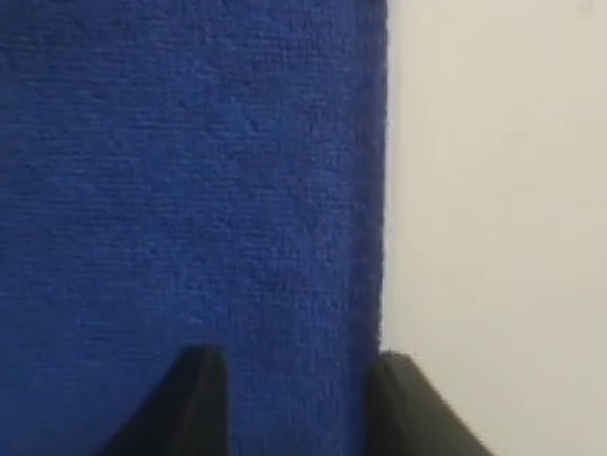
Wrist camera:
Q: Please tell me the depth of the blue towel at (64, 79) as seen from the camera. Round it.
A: 13 cm
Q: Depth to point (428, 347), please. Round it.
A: 15 cm
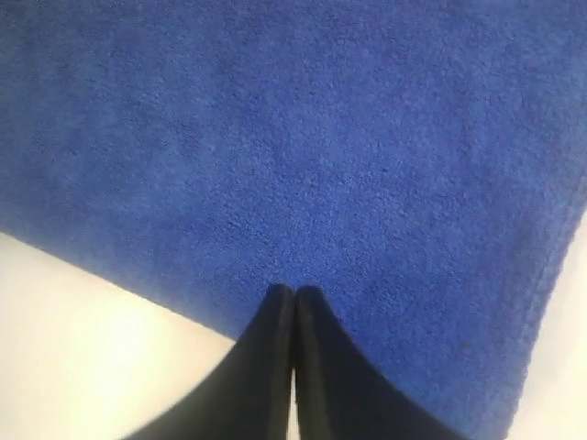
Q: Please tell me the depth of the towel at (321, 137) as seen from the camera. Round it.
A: 17 cm
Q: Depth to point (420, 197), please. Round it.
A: 16 cm
